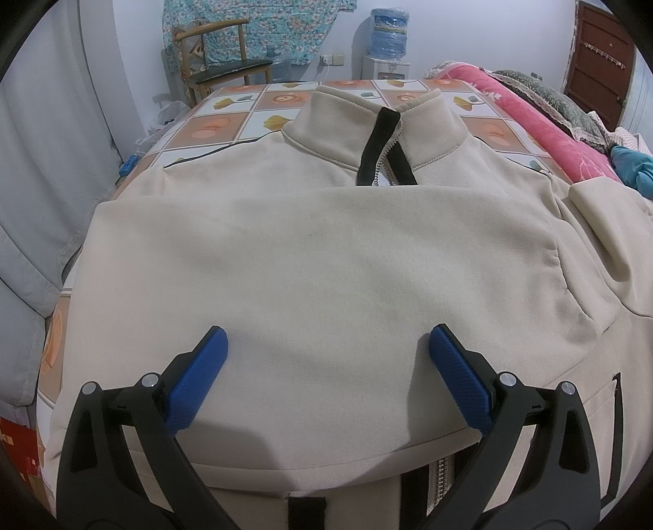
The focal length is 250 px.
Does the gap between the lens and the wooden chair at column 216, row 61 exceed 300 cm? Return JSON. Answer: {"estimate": false}
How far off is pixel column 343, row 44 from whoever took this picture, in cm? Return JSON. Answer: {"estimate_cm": 129.6}
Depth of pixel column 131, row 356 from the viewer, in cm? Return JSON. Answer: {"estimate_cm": 9.9}
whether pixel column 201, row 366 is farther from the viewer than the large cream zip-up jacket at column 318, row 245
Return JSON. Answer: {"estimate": false}
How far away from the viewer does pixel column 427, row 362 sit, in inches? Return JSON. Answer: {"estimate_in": 4.2}
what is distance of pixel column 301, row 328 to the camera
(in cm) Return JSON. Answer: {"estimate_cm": 11.7}
